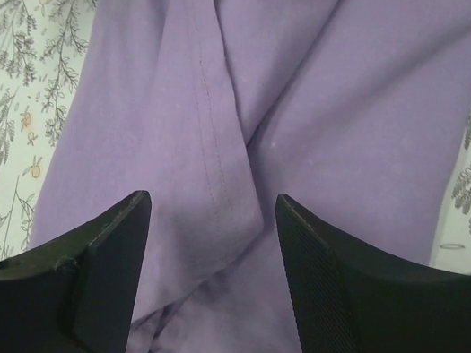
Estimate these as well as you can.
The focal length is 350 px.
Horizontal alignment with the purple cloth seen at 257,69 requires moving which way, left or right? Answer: right
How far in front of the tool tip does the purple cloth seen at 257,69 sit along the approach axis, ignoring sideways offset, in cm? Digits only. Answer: 5.2
